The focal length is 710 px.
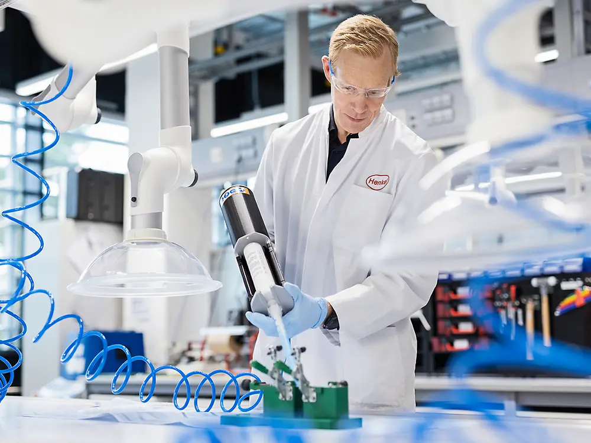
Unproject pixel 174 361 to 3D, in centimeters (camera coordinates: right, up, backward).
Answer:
(-78, -91, -459)

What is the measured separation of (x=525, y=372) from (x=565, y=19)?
1700 mm

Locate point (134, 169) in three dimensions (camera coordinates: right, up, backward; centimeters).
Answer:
(-27, 9, -121)

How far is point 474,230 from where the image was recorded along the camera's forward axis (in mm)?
733

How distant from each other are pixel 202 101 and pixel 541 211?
5.52m

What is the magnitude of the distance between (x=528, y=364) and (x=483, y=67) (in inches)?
106

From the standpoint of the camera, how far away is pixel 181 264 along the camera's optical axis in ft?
3.77

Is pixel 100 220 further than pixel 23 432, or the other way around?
pixel 100 220

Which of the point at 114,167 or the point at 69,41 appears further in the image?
the point at 114,167

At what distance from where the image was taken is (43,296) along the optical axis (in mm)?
5410

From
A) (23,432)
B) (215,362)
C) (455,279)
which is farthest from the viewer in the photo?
(215,362)

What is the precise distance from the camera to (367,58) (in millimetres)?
1482

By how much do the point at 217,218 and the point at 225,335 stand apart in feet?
8.13

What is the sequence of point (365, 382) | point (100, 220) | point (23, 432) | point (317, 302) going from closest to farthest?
point (23, 432)
point (317, 302)
point (365, 382)
point (100, 220)

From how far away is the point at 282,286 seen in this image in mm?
1128

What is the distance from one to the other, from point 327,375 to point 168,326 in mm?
3422

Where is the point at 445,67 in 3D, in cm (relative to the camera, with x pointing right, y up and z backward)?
(160, 164, -756)

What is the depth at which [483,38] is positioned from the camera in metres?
0.63

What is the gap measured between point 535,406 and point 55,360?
346 cm

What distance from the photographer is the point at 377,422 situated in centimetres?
103

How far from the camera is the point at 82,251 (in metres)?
5.28

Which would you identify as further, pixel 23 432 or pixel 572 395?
pixel 572 395

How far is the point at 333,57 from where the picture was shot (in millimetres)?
1546
